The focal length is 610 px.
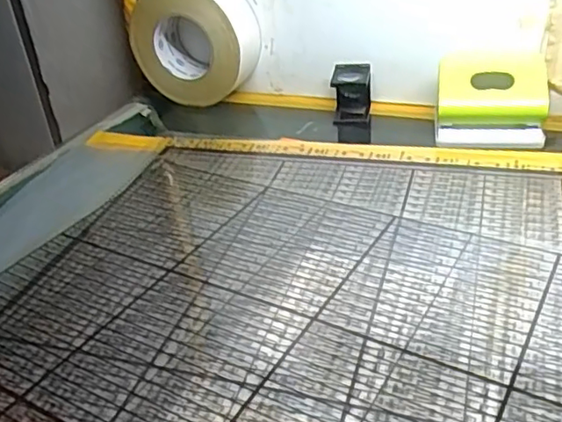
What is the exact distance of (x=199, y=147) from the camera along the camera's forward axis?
639 mm

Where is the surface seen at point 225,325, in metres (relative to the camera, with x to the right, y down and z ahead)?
(-0.036, 0.075, 0.394)

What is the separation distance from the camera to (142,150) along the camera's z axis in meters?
0.642

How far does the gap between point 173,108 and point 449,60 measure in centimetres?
36.6

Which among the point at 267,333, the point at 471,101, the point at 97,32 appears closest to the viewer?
the point at 267,333

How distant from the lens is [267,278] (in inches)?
17.07

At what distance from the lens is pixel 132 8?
2.391 ft

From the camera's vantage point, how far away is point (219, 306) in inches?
16.17

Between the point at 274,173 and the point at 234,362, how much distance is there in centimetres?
24.2

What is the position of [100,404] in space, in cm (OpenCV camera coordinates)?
(-10.3, 11.1, 34.7)

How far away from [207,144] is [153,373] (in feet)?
1.053

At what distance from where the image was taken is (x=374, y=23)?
67.2cm

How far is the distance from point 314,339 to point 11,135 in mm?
987

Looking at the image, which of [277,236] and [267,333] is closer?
[267,333]

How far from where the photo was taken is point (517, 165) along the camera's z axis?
1.776 ft

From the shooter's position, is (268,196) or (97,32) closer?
(268,196)

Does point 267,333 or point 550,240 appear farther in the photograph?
point 550,240

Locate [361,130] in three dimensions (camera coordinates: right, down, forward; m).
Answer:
(0.094, -0.094, 0.710)

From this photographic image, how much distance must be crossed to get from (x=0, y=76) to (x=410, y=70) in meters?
0.809

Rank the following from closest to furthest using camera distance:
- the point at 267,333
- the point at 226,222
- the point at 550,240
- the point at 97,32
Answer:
the point at 267,333, the point at 550,240, the point at 226,222, the point at 97,32

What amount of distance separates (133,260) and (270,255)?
10.7 cm

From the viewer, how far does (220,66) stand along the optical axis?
27.22 inches

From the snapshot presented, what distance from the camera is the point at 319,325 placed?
1.269 feet
